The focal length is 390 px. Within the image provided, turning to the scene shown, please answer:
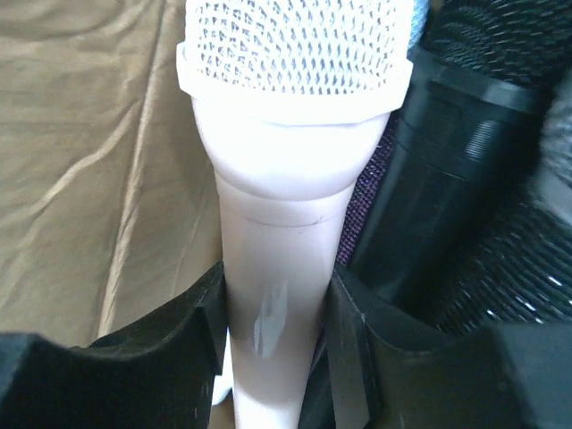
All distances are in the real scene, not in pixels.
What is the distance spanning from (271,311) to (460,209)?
2.57 inches

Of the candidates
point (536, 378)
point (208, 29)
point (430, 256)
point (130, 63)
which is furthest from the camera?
point (430, 256)

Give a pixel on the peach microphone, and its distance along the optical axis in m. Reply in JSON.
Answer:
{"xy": [274, 223], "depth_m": 0.096}

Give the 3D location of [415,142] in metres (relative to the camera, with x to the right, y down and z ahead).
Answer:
(0.040, -0.022, 0.120)

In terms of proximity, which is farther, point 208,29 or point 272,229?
point 272,229

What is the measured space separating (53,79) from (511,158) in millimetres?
116

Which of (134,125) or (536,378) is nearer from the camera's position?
(536,378)

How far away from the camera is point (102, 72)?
92 mm

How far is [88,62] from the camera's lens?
0.087 metres

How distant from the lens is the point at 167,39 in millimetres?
103

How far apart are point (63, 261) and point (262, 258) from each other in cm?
5.8

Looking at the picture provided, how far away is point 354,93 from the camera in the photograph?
7.8 centimetres

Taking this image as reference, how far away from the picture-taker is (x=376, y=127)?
0.085m

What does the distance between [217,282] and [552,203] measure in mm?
91

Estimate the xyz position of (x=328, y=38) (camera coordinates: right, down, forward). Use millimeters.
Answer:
(8, -33, 74)

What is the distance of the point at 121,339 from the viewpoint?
7.4cm

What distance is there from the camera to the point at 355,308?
0.092 metres

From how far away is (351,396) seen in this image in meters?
0.084
